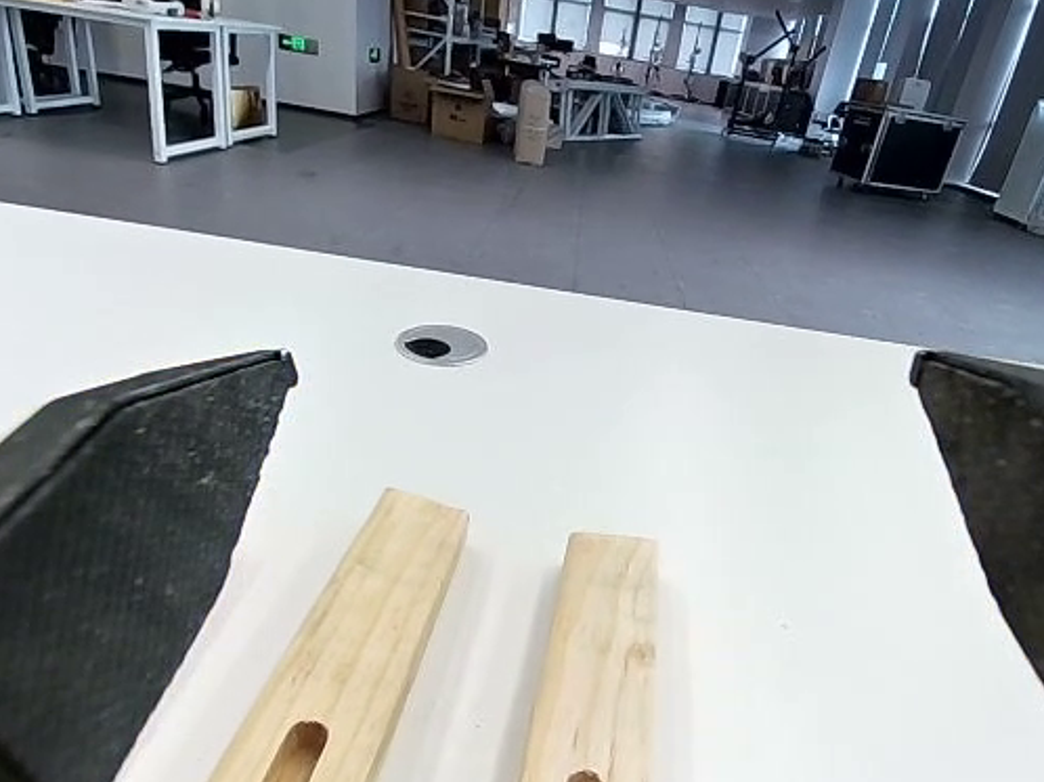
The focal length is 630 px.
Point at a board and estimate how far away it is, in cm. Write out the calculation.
Location: (590, 736)
Edges: (543, 663), (652, 668)
Apparent size = √((652 − 543)² + (668 − 663)²) = 109 px
Actual size ≈ 3.3 cm
Depth = focal length × actual size ÷ apparent size = 630 × 3.3 ÷ 109 = 19.1 cm
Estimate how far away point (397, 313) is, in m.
0.446
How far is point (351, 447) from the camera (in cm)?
30.5
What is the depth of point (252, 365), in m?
0.088
